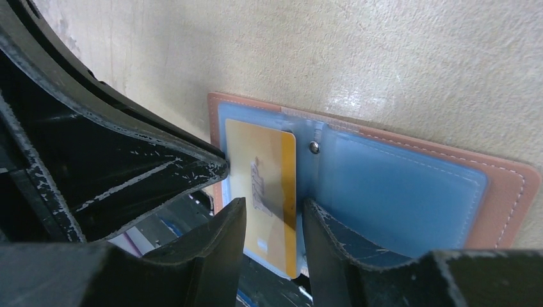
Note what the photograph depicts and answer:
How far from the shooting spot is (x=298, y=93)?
0.13 m

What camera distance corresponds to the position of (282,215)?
15.1cm

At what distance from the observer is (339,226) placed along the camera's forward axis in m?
0.10

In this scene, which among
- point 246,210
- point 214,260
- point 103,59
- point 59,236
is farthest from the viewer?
point 103,59

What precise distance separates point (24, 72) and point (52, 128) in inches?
0.86

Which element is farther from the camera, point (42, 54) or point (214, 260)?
point (42, 54)

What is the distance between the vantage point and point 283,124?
13.6cm

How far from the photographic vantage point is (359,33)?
0.10 meters

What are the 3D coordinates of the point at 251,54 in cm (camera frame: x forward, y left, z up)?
(14.2, 1.3, 5.3)

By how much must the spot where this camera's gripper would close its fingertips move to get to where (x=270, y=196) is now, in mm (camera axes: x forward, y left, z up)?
(5, 2, 5)

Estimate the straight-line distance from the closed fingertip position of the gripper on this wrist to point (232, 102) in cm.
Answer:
6.3

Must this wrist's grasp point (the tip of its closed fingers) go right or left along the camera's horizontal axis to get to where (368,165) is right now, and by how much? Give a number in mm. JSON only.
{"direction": "right", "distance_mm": 40}

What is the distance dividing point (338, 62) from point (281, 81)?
1.25 inches

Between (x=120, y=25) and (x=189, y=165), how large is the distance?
15.0 cm

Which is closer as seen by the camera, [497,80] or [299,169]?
[497,80]

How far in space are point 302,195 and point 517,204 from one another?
0.276ft

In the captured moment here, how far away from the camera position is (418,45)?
3.69 inches

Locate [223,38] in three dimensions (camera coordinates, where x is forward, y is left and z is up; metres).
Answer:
(0.151, 0.029, 0.065)

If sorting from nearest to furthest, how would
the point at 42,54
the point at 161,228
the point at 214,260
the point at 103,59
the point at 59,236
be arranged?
the point at 214,260, the point at 42,54, the point at 59,236, the point at 103,59, the point at 161,228

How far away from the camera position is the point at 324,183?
0.13 metres

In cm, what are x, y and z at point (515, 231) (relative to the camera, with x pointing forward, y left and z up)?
(9.4, -8.2, -2.6)

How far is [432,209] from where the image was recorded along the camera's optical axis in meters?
0.11

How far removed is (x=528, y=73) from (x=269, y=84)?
0.10 m

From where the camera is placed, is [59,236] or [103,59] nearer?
[59,236]

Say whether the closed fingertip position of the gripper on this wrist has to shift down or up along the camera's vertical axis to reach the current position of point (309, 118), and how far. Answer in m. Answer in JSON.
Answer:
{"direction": "up", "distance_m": 0.044}

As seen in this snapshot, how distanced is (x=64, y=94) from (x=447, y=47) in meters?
0.13

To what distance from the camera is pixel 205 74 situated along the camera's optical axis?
171 mm
